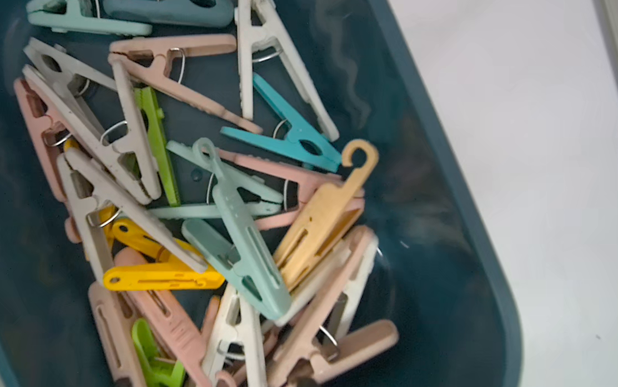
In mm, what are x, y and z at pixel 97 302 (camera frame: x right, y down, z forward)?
(-96, 47, 152)

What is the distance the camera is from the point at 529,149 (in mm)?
204

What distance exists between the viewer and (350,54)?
0.152 metres

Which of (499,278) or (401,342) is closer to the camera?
(499,278)

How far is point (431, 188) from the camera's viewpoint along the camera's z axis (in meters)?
0.142

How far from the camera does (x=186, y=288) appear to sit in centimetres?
15.9

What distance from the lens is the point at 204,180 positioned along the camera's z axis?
169 mm

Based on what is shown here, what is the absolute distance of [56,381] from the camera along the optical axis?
4.83 inches

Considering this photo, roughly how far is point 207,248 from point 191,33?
9.3 cm

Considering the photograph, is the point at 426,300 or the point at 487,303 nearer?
the point at 487,303

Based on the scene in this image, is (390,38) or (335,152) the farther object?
(335,152)

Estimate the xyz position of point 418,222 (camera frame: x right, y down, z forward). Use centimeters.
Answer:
(3.8, 1.0, 15.5)

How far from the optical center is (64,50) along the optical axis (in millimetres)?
152

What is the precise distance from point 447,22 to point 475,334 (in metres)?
0.127

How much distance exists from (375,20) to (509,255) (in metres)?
0.133

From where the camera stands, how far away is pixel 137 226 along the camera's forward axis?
0.153 metres

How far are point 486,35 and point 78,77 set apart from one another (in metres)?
0.190

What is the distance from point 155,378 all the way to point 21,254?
7.8 cm

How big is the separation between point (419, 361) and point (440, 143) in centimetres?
8.3

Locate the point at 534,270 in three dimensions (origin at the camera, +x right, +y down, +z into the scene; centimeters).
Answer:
(10.2, 3.4, 20.9)

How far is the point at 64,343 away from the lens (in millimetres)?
133
